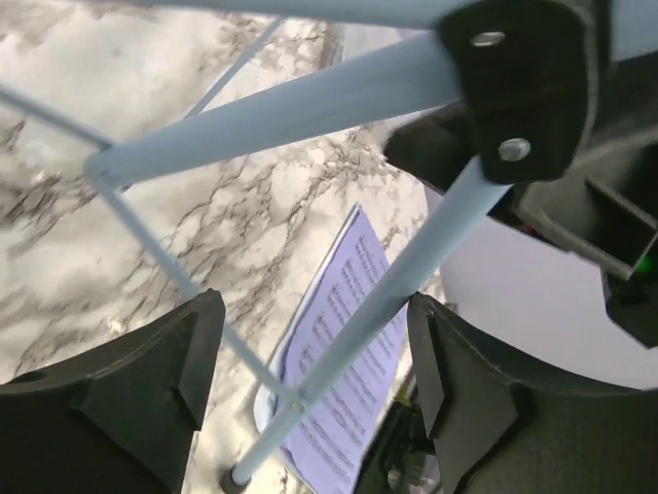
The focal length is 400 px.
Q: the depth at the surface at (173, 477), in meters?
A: Close to 0.103 m.
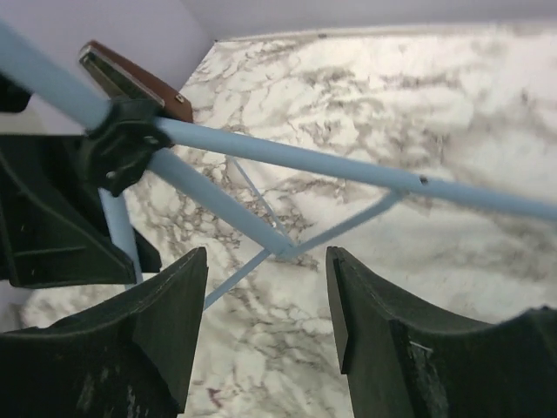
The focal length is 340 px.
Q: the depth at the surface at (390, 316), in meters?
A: Close to 0.074 m.
